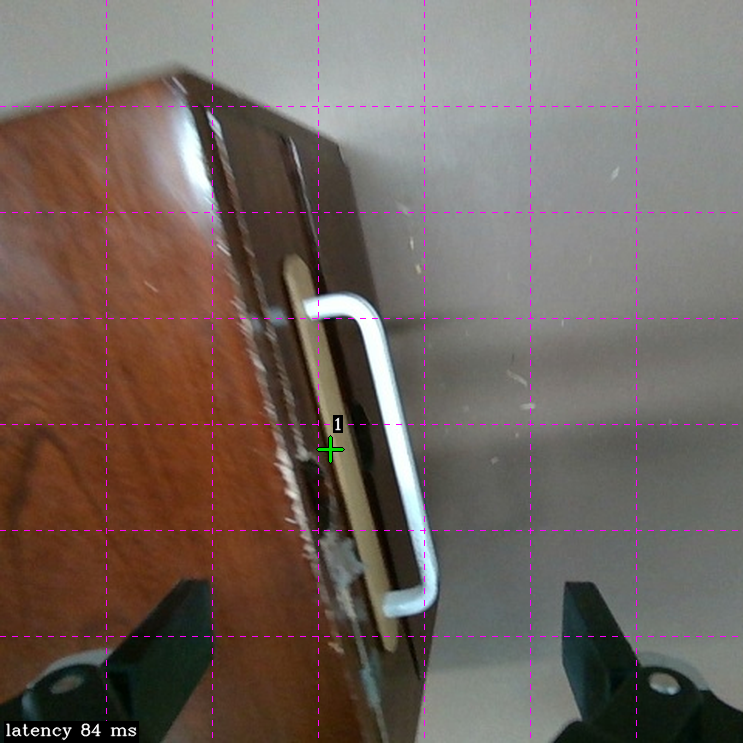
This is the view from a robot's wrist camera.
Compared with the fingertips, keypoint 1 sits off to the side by 33 millimeters left.
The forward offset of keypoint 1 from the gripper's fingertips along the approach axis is 115 millimeters.
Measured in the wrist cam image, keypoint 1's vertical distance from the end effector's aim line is 19 millimeters up.
